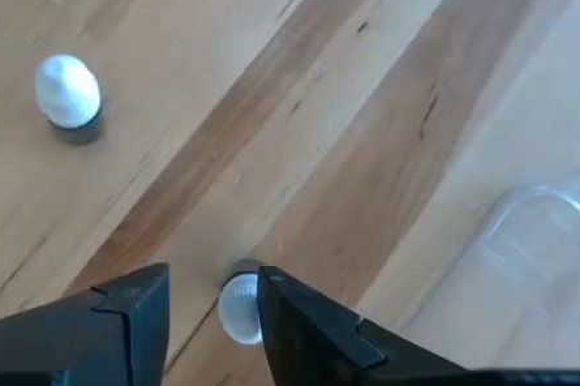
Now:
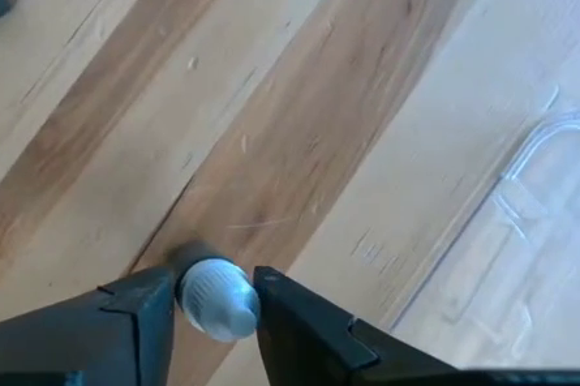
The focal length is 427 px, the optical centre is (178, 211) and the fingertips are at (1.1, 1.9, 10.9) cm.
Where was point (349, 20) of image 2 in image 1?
[370, 145]
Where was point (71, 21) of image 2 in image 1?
[143, 147]
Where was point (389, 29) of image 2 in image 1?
[404, 152]
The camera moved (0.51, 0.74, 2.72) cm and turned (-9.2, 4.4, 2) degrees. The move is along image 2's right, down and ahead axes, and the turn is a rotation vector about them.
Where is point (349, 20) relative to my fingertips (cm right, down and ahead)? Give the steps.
Match in image 1: (370, 145)
Lens distortion: small
Corrected for the turn = (370, 145) rotated by (9.2, -4.4, -2) degrees = (335, 69)
Disparity in y = 69 - 20 = 49 px
Pixels from centre = 69 - 211 = -142 px
Depth = (focal length × move down - pixels from centre × move ahead) / disparity = (427 × 0.74 - (-142) × 2.72) / 49 = (315.98 - (-386.24)) / 49 = 702.22 / 49 = 14.3 cm
Right of the camera = (x - centre x) × depth / focal length = (349 - 178) × 14.3 / 427 = 5.7 cm
Down from the camera = (y - centre y) × depth / focal length = (20 - 211) × 14.3 / 427 = -6.4 cm
From the fingertips = (right, down, depth) - fingertips = (5.7, -6.4, 14.3) - (1.1, 1.9, 10.9) = (4.6, -8.3, 3.4) cm
Would closing now pinch that exact spot? no
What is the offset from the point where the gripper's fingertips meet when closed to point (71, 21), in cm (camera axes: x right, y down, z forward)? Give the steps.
Match in image 1: (143, 147)
Lens distortion: small
Corrected for the turn = (143, 147) rotated by (9.2, -4.4, -2) degrees = (104, 75)
Disparity in y = 75 - 21 = 54 px
Pixels from centre = 75 - 211 = -136 px
Depth = (focal length × move down - pixels from centre × move ahead) / disparity = (427 × 0.74 - (-136) × 2.72) / 54 = (315.98 - (-369.92)) / 54 = 685.9 / 54 = 12.7 cm
Right of the camera = (x - centre x) × depth / focal length = (71 - 178) × 12.7 / 427 = -3.2 cm
Down from the camera = (y - centre y) × depth / focal length = (21 - 211) × 12.7 / 427 = -5.7 cm
From the fingertips = (right, down, depth) - fingertips = (-3.2, -5.7, 12.7) - (1.1, 1.9, 10.9) = (-4.3, -7.6, 1.8) cm
Would closing now pinch that exact spot? no
